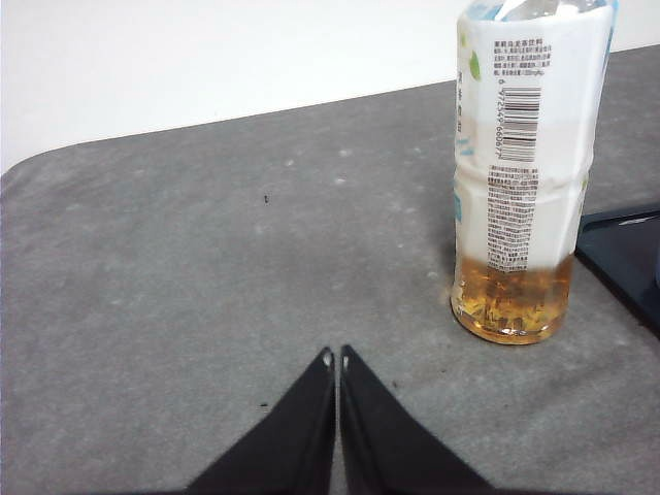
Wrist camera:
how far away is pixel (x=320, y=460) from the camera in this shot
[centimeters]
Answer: 9 cm
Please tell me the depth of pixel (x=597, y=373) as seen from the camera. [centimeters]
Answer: 24 cm
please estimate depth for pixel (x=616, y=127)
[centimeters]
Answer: 49 cm
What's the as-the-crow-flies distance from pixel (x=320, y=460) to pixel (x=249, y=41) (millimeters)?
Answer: 627 mm
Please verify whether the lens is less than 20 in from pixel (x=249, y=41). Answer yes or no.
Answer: No
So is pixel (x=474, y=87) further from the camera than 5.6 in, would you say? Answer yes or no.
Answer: Yes
